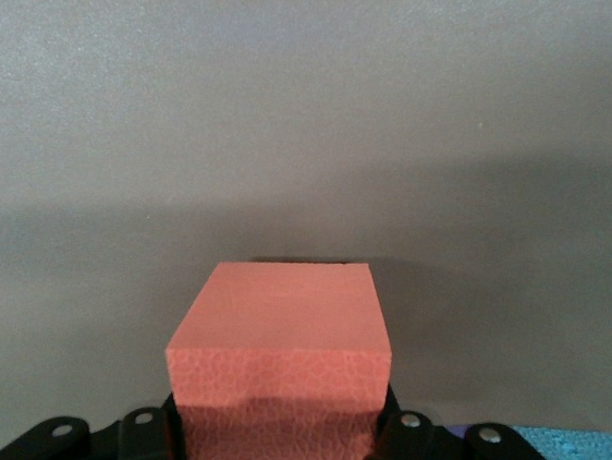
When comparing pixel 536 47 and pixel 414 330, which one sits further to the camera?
pixel 414 330

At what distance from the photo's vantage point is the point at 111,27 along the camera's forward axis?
15.9cm

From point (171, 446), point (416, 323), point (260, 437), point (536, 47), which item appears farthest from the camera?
point (416, 323)

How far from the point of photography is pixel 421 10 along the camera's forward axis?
15.6 cm

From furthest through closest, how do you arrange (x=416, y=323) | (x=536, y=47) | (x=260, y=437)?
(x=416, y=323) → (x=536, y=47) → (x=260, y=437)

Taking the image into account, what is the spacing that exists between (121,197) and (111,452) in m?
0.10

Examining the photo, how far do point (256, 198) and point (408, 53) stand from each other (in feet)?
0.27

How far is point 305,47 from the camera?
160 millimetres

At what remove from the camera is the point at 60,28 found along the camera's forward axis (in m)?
0.16

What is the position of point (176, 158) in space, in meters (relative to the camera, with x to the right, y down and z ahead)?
(-0.052, -0.029, 0.171)

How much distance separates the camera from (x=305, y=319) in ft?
0.43

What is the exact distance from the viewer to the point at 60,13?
0.517 feet

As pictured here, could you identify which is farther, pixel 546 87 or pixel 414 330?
pixel 414 330

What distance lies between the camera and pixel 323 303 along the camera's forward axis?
141 millimetres

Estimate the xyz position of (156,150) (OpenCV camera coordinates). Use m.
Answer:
(-0.060, -0.032, 0.170)

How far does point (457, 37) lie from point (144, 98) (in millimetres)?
123

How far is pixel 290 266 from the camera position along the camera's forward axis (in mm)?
170

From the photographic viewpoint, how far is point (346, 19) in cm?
15.7

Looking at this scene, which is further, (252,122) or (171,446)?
(252,122)

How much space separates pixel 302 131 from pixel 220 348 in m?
0.09

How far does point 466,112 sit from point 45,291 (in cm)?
19.4

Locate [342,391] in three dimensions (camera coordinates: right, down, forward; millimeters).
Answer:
(10, 46, 120)
